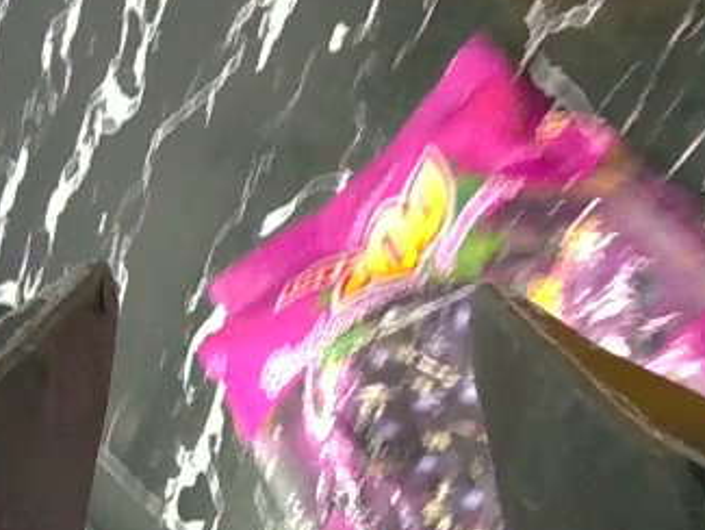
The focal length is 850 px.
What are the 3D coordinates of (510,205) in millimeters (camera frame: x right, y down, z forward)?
(39, -15, 213)

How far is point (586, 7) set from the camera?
0.911 feet

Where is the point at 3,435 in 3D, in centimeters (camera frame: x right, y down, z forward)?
(-3.8, 1.8, 9.1)

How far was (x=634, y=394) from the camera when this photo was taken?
0.316ft

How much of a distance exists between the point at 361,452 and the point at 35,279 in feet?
0.725

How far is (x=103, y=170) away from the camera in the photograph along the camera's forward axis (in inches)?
14.53

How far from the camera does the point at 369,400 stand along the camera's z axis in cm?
22.2

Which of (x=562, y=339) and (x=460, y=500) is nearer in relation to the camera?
(x=562, y=339)

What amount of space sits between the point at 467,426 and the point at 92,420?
10.9 centimetres

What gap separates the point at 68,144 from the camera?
381 millimetres

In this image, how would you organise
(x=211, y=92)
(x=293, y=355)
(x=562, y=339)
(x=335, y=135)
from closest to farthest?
1. (x=562, y=339)
2. (x=293, y=355)
3. (x=335, y=135)
4. (x=211, y=92)

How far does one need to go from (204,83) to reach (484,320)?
238 millimetres

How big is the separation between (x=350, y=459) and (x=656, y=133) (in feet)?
0.449

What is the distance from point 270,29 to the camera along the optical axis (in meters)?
0.336

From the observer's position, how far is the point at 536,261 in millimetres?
206

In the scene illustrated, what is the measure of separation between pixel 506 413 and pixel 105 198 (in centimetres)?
27.7

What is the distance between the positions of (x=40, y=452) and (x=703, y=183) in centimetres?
21.5

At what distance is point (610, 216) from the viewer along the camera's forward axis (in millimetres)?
204

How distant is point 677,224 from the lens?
0.207m

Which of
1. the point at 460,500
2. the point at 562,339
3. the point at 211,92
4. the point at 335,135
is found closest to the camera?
the point at 562,339

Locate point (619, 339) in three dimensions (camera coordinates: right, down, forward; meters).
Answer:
(0.060, 0.016, 0.197)

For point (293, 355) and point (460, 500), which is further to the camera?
point (293, 355)

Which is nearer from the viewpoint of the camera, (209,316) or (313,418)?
(313,418)
